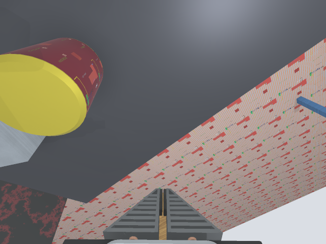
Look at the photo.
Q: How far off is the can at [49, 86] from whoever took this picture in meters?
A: 0.109 metres.
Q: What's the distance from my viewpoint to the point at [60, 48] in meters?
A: 0.134 metres.
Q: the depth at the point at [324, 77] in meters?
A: 1.192 metres.
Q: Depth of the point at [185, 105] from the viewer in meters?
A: 0.275 metres.
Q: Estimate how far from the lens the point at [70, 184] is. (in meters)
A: 0.348 metres.
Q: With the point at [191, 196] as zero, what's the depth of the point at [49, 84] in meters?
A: -1.916 metres.
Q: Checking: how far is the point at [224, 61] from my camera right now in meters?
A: 0.237 metres.
